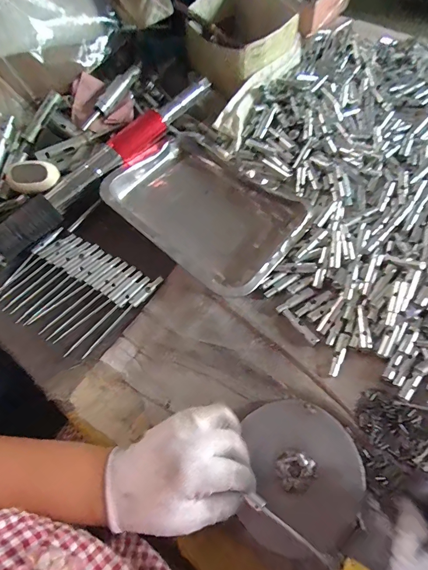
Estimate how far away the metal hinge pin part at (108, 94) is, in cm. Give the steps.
Edges: (140, 63), (83, 131)
True size ≈ 13.2 cm
Size in pixels = √((140 - 83)² + (131 - 63)²) = 89 px
Focal length ≈ 320 px
Depth = focal length × true size / size in pixels = 320 × 13.2 / 89 = 47.5 cm
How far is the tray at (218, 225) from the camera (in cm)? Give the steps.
Edges: (120, 167), (266, 276)
True size ≈ 24.8 cm
Size in pixels = √((266 - 120)² + (276 - 167)²) = 182 px
Depth = focal length × true size / size in pixels = 320 × 24.8 / 182 = 43.6 cm
